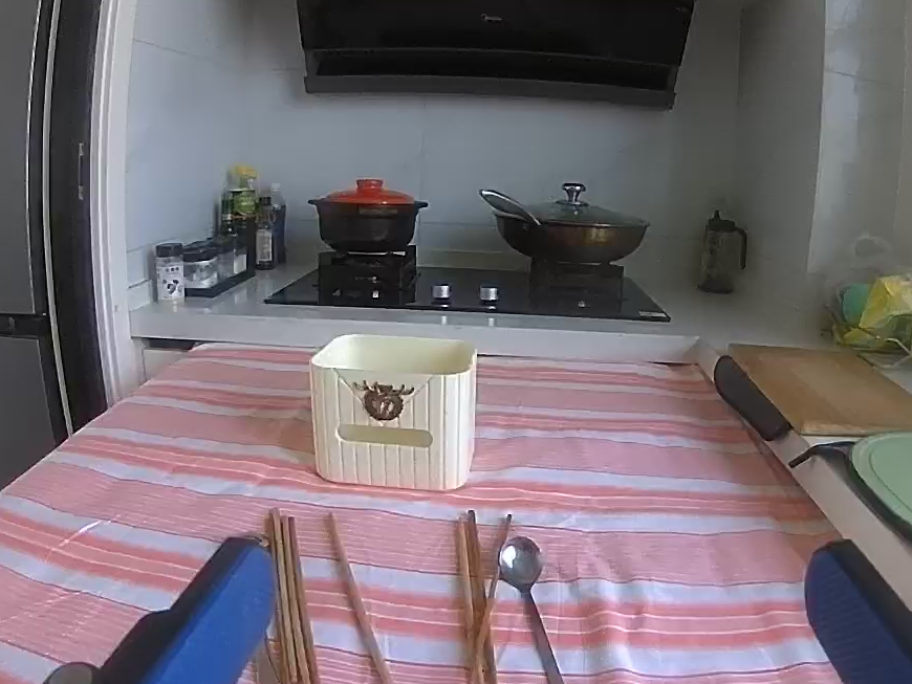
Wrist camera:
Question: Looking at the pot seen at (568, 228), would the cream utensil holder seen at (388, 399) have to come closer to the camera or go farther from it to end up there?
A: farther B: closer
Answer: A: farther

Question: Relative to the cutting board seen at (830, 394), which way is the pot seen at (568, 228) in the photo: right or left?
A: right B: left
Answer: B: left

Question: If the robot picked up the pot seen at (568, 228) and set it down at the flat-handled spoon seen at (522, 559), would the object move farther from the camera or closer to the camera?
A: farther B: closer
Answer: B: closer

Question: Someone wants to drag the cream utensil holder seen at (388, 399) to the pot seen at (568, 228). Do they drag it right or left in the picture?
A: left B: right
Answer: B: right

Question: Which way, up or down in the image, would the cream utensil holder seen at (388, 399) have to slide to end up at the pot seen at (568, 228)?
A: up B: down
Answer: A: up

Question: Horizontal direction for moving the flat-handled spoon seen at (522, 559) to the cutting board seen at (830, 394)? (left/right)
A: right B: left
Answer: A: right

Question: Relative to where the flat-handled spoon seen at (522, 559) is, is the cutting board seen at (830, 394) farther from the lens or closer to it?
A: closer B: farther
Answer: B: farther

